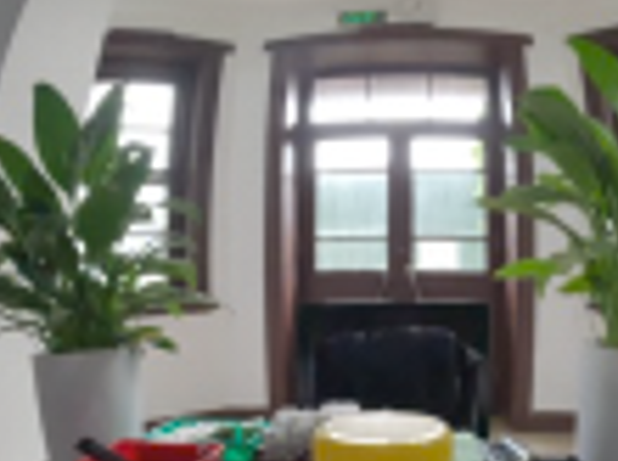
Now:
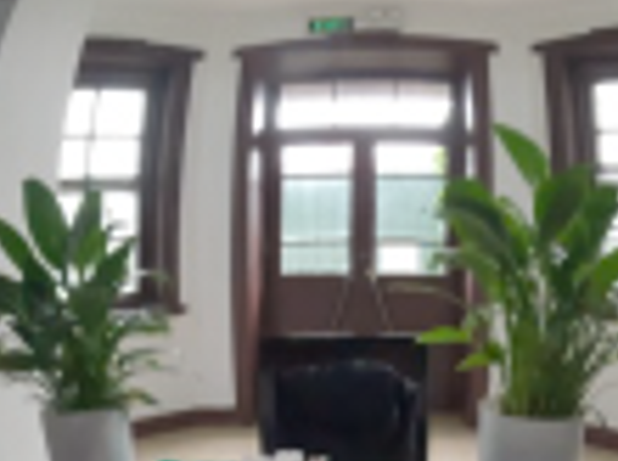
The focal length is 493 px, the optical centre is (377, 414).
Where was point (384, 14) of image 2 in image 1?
[417, 6]
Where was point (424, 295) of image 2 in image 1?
[464, 292]
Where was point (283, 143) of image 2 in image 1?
[317, 137]
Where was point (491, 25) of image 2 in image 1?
[524, 17]
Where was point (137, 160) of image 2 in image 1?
[166, 154]
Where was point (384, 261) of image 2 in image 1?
[423, 257]
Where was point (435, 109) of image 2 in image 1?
[471, 103]
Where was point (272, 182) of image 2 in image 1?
[306, 177]
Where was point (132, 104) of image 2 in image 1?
[160, 97]
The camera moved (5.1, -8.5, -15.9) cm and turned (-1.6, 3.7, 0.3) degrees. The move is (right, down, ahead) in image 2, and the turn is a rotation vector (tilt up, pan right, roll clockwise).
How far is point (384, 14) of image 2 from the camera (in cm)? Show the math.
In image 1: (417, 6)
Lens distortion: too large to triangulate
Estimated depth ≈ 276.4 cm
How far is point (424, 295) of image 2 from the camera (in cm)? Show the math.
In image 1: (464, 292)
Lens distortion: small
Without the rotation = (464, 292) rotated by (1.6, -3.7, -0.3) degrees = (431, 278)
Disparity in y = 278 − 295 = -17 px
Pixels from centre = 278 − 414 = -136 px
Depth = (focal length × move down − pixels from centre × move ahead) ÷ disparity = (493 × (-8.5) − (-136) × (-15.9)) ÷ (-17) = (-4190.5 − 2162.4) ÷ (-17) = -6352.9 ÷ (-17) = 373.7 cm
